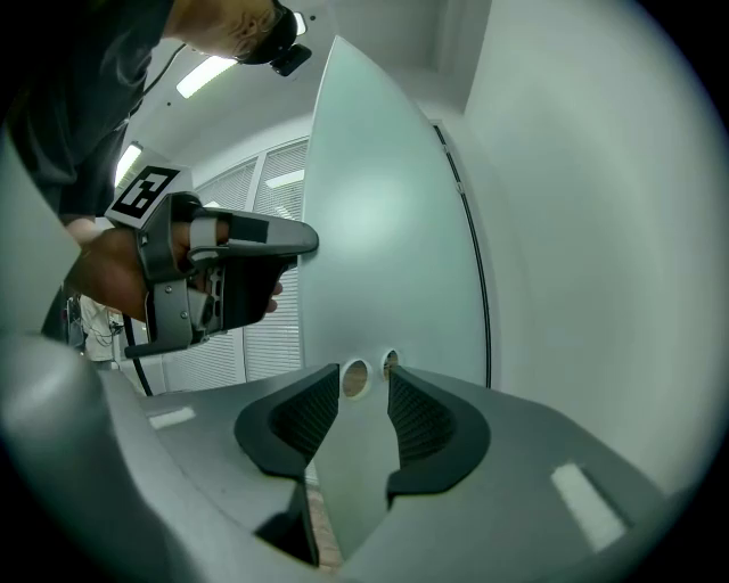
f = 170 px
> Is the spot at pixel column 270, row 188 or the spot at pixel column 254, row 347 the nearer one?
I'd say the spot at pixel column 254, row 347.
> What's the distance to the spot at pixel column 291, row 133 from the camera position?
It's roughly 99.4 centimeters from the lens.
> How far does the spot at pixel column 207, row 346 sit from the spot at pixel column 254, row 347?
Just about 40.7 centimeters.
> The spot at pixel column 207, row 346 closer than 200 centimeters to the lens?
Yes
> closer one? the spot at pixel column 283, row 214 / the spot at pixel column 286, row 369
The spot at pixel column 286, row 369, by the look of it.
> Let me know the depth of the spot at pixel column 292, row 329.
It's roughly 80.3 centimeters from the lens.
